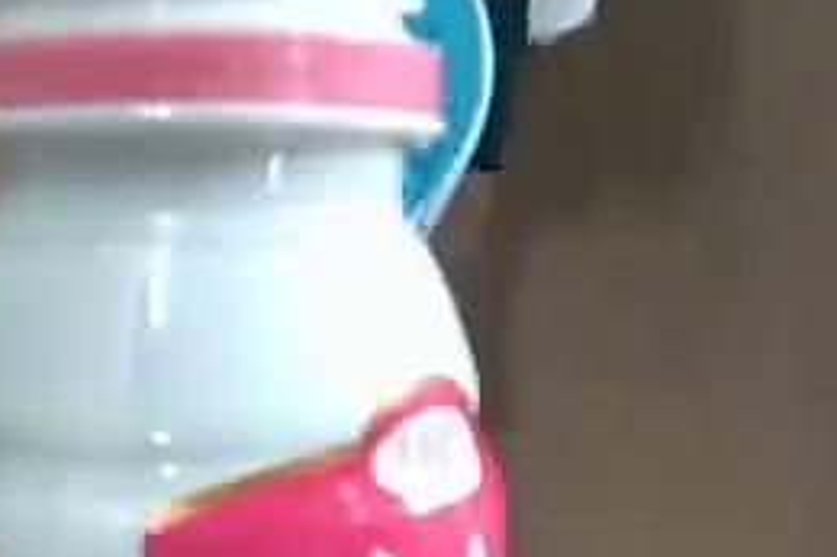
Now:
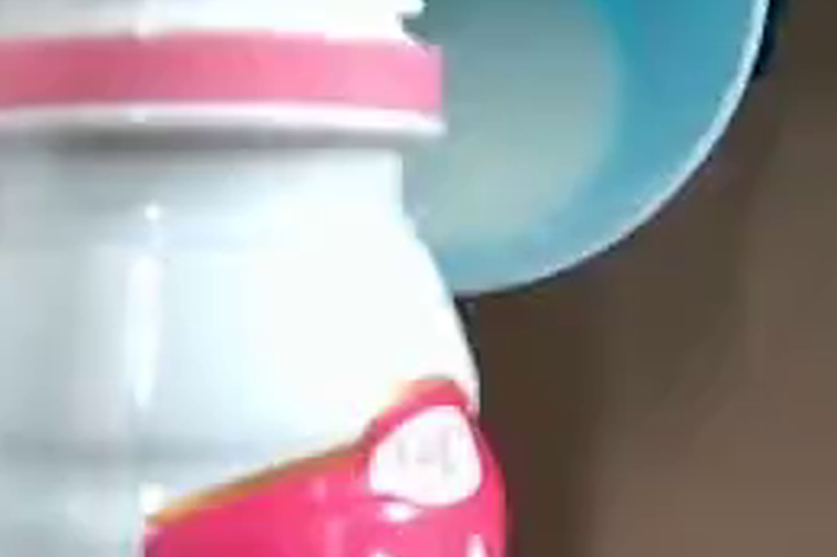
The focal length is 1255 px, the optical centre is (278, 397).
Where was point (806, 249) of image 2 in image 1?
[577, 369]
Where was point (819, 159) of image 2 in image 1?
[583, 296]
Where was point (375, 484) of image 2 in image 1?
moved
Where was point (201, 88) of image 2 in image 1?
moved
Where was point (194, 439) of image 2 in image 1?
moved
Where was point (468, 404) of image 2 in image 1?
on the gripper
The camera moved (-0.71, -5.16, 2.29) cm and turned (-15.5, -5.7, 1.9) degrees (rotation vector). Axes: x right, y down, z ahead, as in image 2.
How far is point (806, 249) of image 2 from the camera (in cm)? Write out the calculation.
In image 1: (577, 369)
Lens distortion: small
With the camera's turn undone = (577, 369) rotated by (15.5, 5.7, -1.9) degrees = (723, -1)
Parallax in y = -1 - 249 = -250 px
Pixels from centre = -1 - 397 = -398 px
Depth = (focal length · move down - pixels from centre · move ahead) / parallax = (1255 · (-5.16) - (-398) · 2.29) / (-250) = (-6475.8 - (-911.42)) / (-250) = -5564.38 / (-250) = 22.3 cm
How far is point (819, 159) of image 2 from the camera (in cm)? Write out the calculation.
In image 1: (583, 296)
Lens distortion: small
With the camera's turn undone = (583, 296) rotated by (15.5, 5.7, -1.9) degrees = (734, -85)
Parallax in y = -85 - 159 = -244 px
Pixels from centre = -85 - 397 = -482 px
Depth = (focal length · move down - pixels from centre · move ahead) / parallax = (1255 · (-5.16) - (-482) · 2.29) / (-244) = (-6475.8 - (-1103.78)) / (-244) = -5372.02 / (-244) = 22.0 cm
